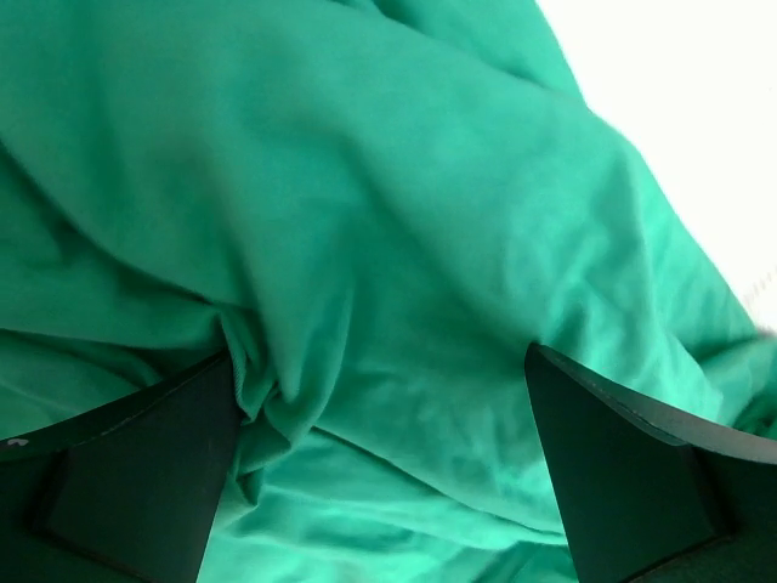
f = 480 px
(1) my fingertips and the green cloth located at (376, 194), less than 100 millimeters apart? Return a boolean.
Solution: true
